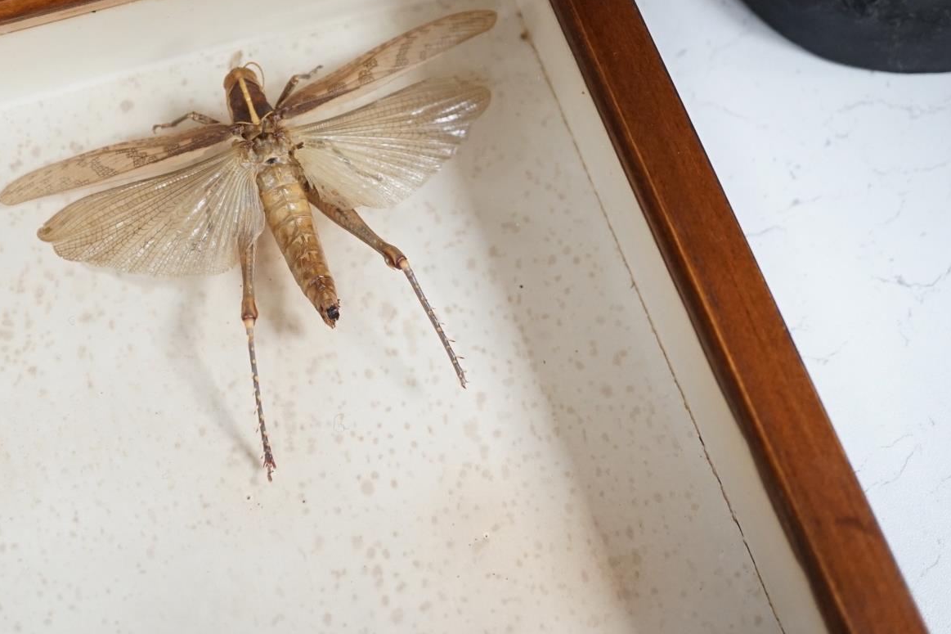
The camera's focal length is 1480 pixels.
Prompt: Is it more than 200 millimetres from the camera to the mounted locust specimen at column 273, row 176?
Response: Yep

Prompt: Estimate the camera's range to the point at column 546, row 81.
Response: 371 millimetres

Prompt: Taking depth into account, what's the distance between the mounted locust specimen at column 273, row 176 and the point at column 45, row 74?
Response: 65 millimetres

